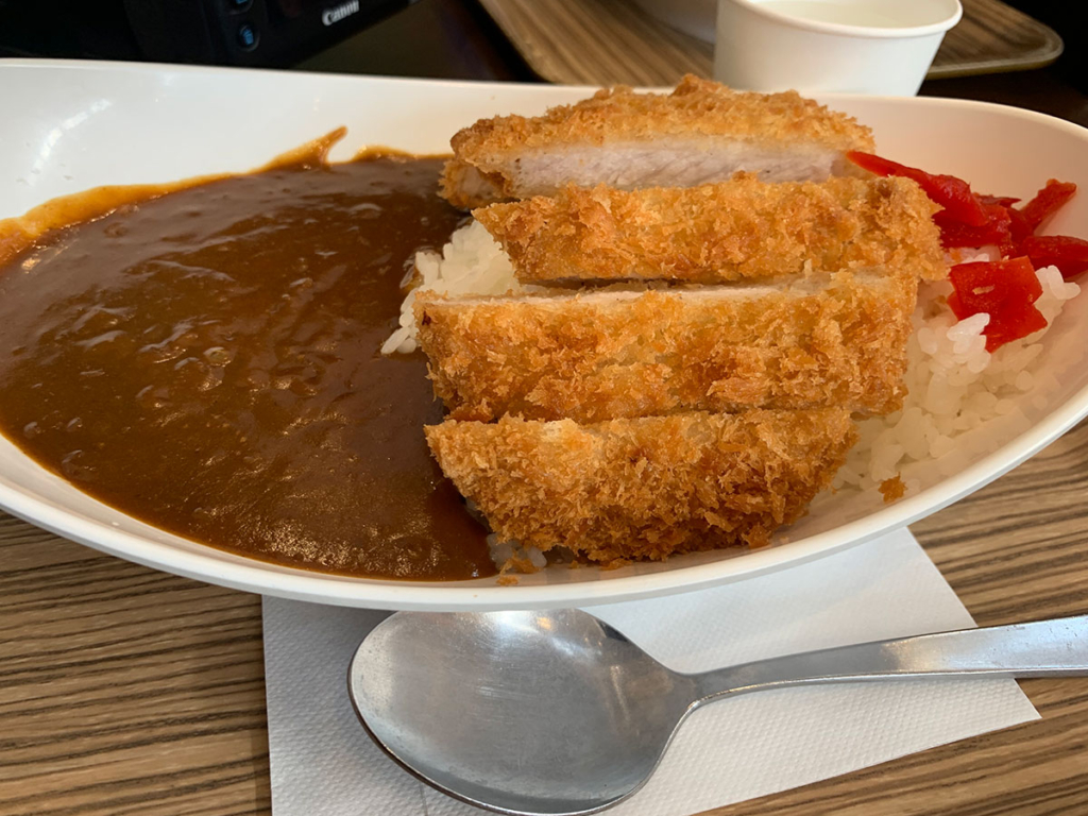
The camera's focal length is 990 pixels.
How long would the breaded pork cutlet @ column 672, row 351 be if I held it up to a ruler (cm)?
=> I'd put the breaded pork cutlet @ column 672, row 351 at 9.7 centimeters.
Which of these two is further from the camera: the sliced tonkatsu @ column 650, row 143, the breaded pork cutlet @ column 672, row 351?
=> the sliced tonkatsu
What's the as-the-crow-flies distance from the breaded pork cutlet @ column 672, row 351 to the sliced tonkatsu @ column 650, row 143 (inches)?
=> I get 2.6 inches.
